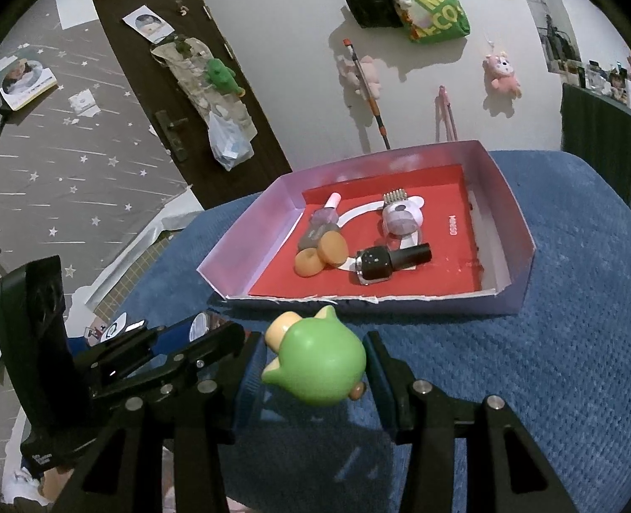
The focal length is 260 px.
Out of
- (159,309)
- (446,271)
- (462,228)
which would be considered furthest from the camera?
(159,309)

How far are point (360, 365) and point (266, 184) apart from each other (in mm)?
1478

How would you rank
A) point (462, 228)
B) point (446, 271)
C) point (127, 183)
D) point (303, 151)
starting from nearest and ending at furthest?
point (446, 271), point (462, 228), point (127, 183), point (303, 151)

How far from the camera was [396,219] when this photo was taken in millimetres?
275

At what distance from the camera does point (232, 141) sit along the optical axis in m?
1.08

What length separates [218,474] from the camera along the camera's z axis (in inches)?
1.72

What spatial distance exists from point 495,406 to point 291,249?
319mm

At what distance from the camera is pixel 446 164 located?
0.30m

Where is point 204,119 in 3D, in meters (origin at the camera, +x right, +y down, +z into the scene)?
(-0.525, -0.663, 1.030)

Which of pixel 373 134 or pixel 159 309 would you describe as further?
pixel 373 134

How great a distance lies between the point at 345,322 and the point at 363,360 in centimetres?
12.5

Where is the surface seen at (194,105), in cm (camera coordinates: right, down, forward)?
(-57.0, -72.7, 97.8)

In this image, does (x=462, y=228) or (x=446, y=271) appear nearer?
(x=446, y=271)

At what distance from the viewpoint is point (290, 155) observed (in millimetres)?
1657

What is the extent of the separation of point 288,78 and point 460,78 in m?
0.97

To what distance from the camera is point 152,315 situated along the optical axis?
1.270ft

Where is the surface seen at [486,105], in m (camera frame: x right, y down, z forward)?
(0.907, -0.826, 0.980)

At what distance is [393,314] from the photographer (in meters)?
0.21

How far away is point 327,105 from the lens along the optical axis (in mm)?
1330

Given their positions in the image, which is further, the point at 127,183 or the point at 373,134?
the point at 373,134

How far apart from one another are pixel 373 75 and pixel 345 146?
50.6 cm

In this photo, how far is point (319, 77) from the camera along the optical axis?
3.975 ft

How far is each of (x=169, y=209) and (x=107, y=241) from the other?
274 mm
